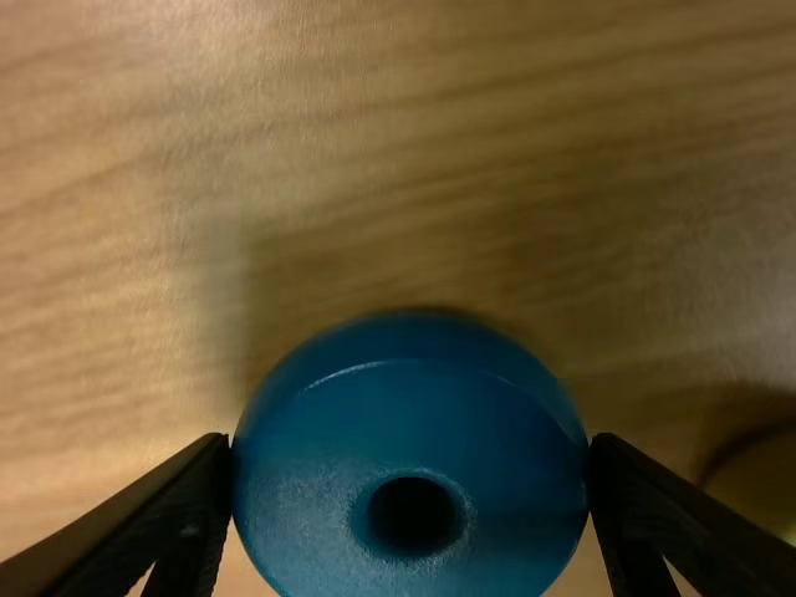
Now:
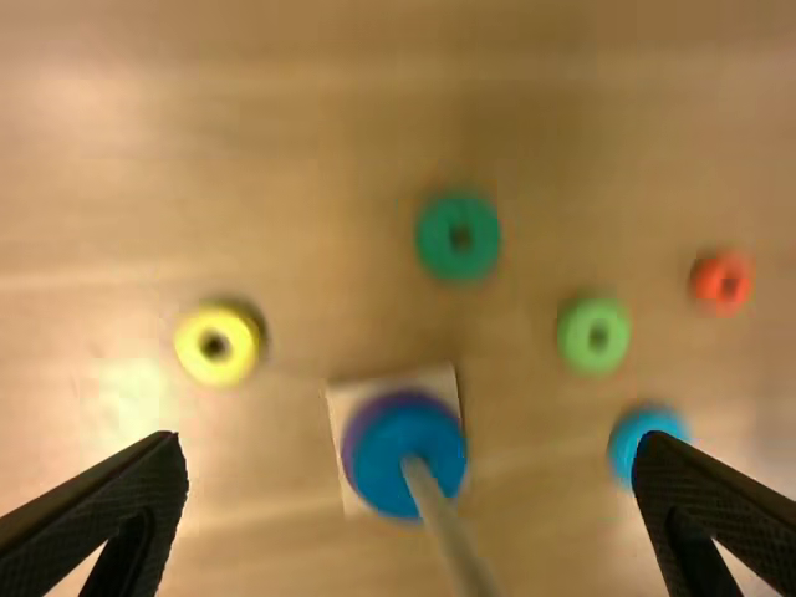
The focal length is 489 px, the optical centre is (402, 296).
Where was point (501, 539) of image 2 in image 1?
out of view
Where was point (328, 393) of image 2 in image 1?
out of view
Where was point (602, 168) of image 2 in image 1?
out of view
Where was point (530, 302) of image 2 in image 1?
out of view
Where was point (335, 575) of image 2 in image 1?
out of view
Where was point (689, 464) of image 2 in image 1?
on the gripper
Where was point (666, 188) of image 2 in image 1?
out of view
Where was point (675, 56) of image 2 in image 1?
out of view
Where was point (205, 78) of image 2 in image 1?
out of view
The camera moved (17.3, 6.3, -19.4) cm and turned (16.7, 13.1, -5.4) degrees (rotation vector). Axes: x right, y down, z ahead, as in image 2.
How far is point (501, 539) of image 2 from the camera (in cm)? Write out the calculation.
In image 1: out of view, so can't triangulate
Depth ≈ 35.5 cm
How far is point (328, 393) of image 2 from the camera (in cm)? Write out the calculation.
In image 1: out of view, so can't triangulate
Depth ≈ 30.4 cm
